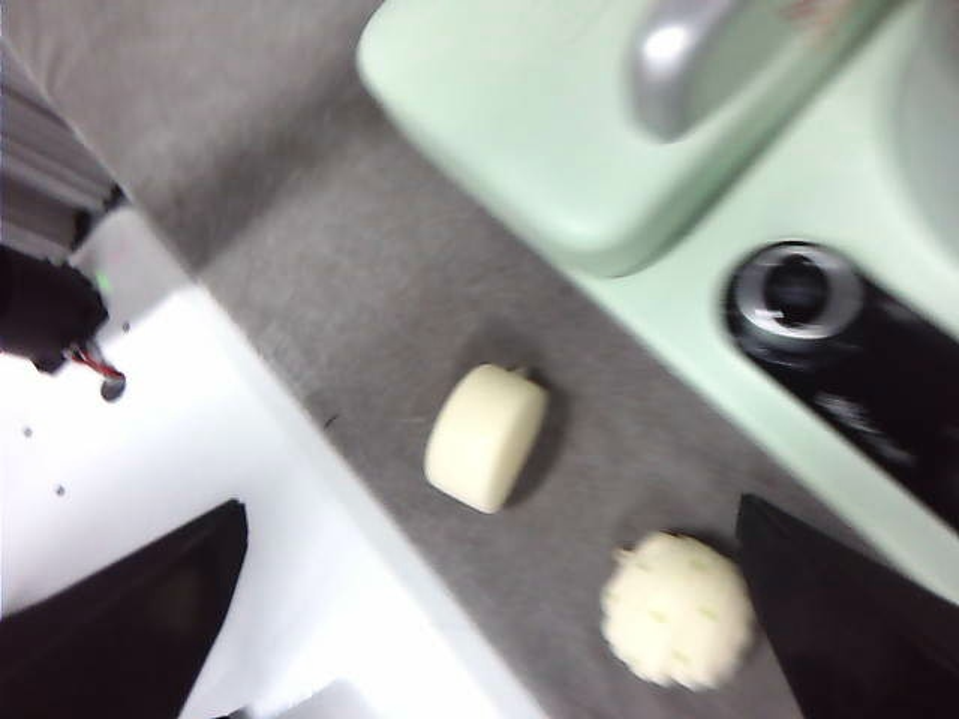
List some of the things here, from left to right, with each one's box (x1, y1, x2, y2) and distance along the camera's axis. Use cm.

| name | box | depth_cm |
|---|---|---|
| white sink | [0, 208, 542, 719] | 33.6 |
| mint green toy stove | [360, 0, 959, 602] | 23.9 |
| pale yellow block | [424, 364, 548, 514] | 29.1 |
| pale yellow bumpy ball | [602, 533, 754, 691] | 26.5 |

